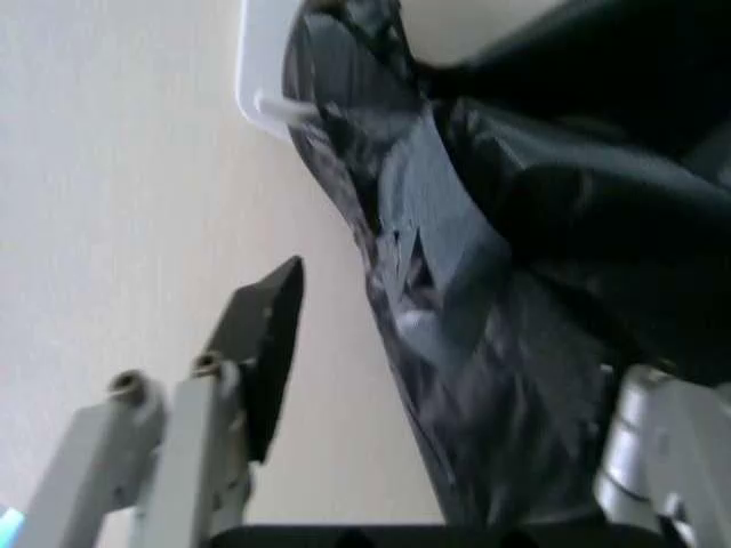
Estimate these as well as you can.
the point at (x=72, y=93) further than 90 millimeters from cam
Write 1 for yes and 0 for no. 1
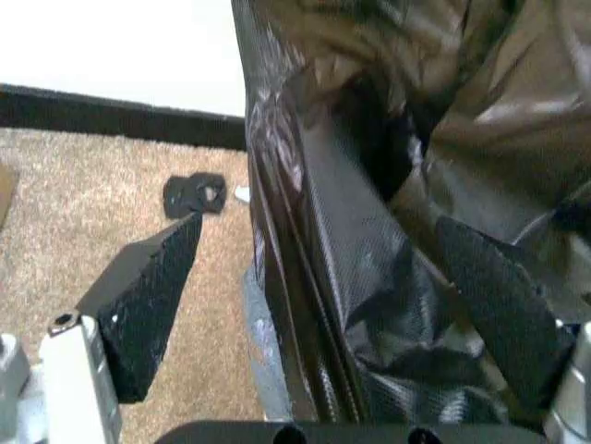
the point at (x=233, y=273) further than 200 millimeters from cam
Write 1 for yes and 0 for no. 1
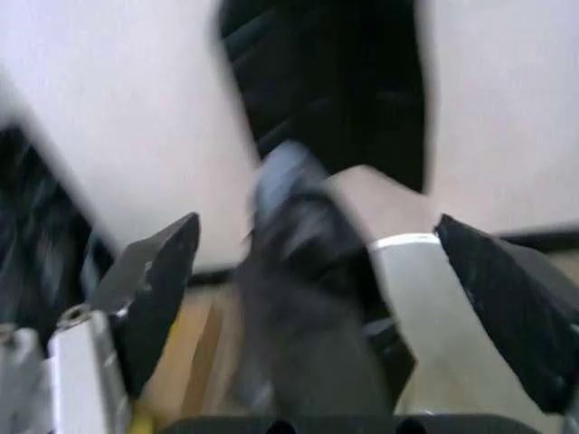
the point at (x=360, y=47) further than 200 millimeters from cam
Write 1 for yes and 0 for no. 1
